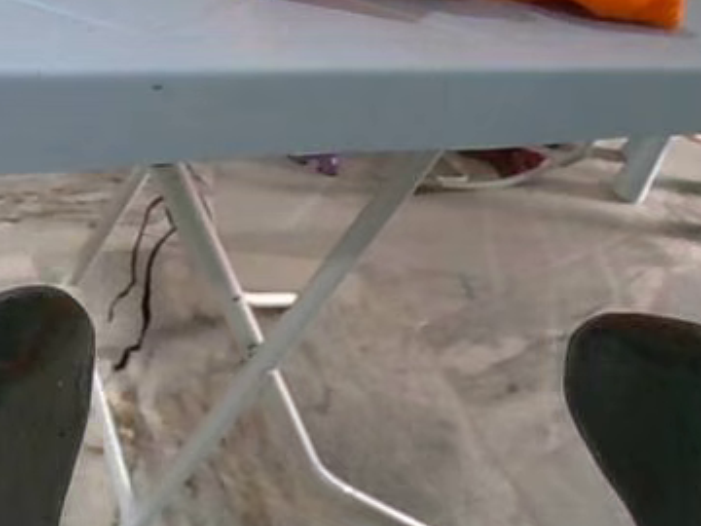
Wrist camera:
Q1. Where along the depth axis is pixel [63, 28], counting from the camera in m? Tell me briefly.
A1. Roughly 0.310 metres from the viewpoint.

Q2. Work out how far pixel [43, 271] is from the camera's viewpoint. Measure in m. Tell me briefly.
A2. Around 1.268 metres.

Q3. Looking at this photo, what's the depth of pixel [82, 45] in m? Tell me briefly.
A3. About 0.300 metres.

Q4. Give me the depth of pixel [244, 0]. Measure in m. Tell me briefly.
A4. 0.375 metres from the camera.

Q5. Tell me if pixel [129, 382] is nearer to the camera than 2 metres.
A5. yes

